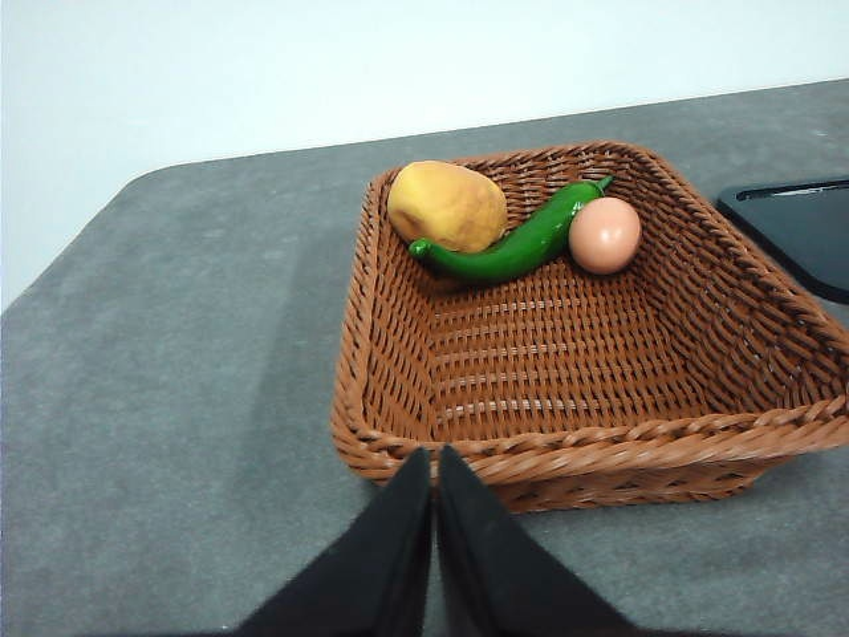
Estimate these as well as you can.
What is the position of the pepper in m, measured from the camera along the axes x right, y up, z backward?
Answer:
[0.067, 0.051, -0.380]
Estimate where the egg is relative to the camera in 3D, returning x, y, z in m with axes x right, y up, z backward.
Answer:
[0.101, 0.052, -0.357]
